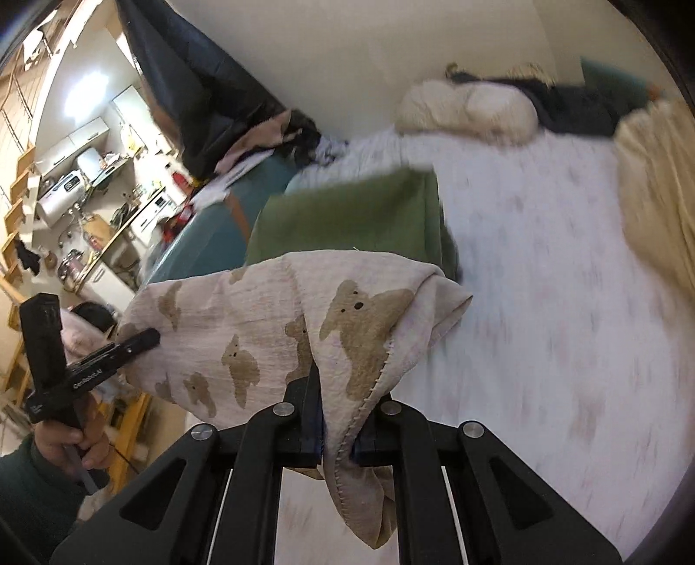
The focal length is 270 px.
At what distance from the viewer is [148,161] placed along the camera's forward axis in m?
1.875

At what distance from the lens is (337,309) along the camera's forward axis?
0.107m

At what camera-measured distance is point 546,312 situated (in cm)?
28.1

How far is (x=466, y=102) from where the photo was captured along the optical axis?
0.639 m

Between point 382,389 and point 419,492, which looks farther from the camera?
point 382,389

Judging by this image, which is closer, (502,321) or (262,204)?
(502,321)

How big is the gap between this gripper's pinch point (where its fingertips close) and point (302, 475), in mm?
267

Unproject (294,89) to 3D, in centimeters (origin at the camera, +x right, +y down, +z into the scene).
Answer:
(-21.6, -95.9, 101.5)

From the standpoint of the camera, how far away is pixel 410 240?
306mm

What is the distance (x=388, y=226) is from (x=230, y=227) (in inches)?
20.79

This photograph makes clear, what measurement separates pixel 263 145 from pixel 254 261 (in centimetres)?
68.9

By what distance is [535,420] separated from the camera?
8.32 inches

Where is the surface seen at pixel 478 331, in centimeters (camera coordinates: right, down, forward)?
(18.5, 5.7, 31.9)

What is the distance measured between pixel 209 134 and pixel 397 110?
775mm

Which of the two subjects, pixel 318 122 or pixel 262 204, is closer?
pixel 262 204

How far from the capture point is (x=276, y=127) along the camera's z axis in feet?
2.825

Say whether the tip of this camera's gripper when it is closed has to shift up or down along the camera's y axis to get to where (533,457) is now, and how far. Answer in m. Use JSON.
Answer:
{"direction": "down", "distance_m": 0.143}

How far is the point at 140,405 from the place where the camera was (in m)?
1.103

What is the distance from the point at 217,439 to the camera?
64 mm

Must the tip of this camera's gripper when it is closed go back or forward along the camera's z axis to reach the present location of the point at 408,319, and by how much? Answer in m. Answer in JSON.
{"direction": "back", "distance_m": 0.031}

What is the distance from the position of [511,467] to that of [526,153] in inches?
29.99

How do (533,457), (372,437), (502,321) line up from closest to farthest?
(372,437)
(533,457)
(502,321)

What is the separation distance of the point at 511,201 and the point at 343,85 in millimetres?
997

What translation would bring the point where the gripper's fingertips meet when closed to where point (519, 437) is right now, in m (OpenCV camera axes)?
(0.195, 0.126, 0.080)

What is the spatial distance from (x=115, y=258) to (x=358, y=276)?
252.5 cm

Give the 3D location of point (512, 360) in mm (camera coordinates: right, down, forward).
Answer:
(213, 88, 272)

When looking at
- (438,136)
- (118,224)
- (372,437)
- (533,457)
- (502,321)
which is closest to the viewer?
(372,437)
